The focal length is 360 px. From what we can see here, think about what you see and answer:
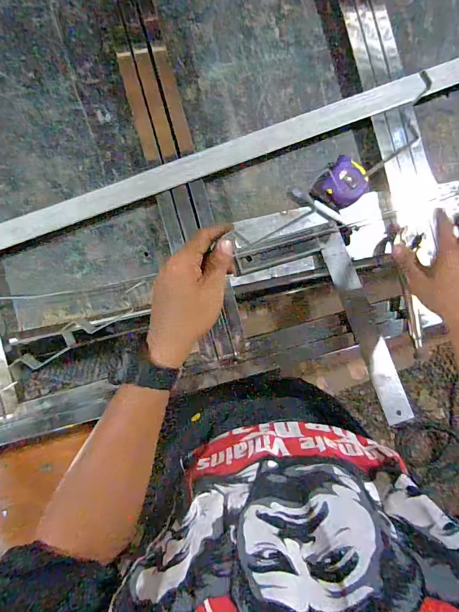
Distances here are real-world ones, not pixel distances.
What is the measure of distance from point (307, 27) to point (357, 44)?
98mm

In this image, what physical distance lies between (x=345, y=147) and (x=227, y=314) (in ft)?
1.195

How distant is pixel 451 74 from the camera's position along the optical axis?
2.121 feet

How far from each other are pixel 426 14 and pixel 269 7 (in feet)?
0.948

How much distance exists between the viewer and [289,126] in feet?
2.032

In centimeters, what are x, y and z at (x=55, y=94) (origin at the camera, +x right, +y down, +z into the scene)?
(-31.0, -37.5, 64.6)

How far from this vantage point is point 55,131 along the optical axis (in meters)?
0.643

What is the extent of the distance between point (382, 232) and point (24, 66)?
27.60 inches

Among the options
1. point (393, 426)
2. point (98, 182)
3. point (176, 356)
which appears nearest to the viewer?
point (176, 356)

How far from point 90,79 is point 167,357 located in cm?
56.6

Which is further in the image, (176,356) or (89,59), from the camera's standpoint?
(89,59)

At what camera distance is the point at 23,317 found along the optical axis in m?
0.626

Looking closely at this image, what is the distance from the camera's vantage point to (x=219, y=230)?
387mm

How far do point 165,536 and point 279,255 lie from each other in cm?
44.8

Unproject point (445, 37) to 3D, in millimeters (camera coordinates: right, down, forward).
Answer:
(396, -491, 665)

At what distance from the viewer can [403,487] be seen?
0.328m

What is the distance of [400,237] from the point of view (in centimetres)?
61.8

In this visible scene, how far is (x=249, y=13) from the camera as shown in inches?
25.63

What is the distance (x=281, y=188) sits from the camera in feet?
2.132

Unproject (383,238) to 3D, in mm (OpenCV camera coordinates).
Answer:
(275, -120, 650)

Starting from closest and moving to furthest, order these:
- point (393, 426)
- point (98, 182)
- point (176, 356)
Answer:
point (176, 356), point (393, 426), point (98, 182)

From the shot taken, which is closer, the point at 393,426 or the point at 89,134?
the point at 393,426
